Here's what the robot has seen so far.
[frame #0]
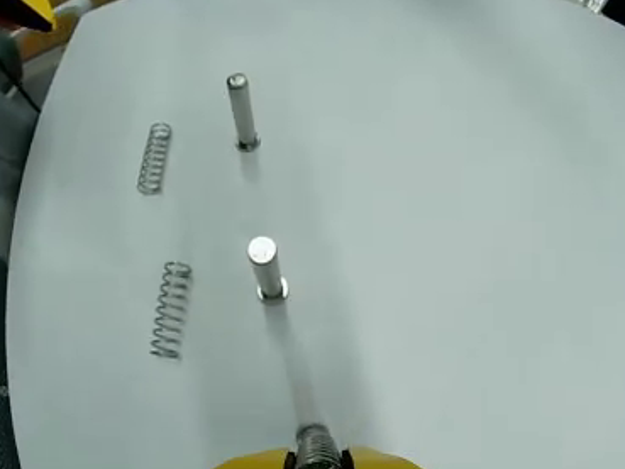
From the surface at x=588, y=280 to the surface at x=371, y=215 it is 6.5 inches.
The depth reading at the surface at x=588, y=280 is 7.8 inches.
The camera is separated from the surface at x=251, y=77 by 10.4 inches.
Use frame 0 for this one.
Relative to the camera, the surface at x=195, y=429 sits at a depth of 6.0 inches.
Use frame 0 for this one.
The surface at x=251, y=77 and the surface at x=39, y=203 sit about 7.4 inches from each other.
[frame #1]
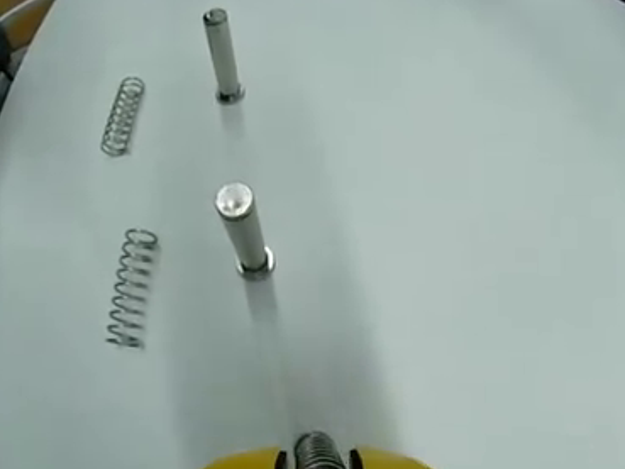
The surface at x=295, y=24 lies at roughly 8.9 inches from the camera.
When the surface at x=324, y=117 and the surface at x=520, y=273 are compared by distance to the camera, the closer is the surface at x=520, y=273.
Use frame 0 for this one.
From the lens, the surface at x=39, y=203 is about 8.4 inches away.
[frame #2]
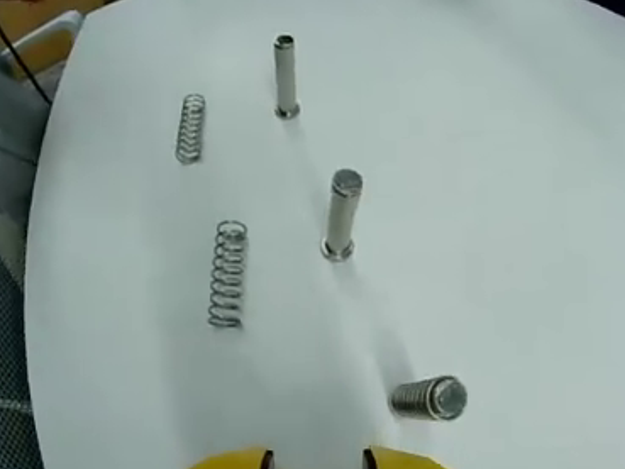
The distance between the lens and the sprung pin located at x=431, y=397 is 4.0 inches.
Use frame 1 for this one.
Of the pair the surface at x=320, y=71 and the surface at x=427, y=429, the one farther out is the surface at x=320, y=71.
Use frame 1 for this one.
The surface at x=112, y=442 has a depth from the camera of 4.6 inches.
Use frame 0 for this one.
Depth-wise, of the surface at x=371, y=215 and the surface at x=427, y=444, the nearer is the surface at x=427, y=444.
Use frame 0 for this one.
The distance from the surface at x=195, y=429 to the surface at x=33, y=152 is 10.5 inches.
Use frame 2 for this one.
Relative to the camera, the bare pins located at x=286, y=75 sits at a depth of 7.9 inches.
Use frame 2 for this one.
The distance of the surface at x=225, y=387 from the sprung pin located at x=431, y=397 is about 3.6 inches.
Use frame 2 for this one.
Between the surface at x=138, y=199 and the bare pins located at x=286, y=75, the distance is 4.5 inches.
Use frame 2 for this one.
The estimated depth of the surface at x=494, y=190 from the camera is 8.0 inches.
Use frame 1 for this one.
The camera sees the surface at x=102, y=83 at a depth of 8.0 inches.
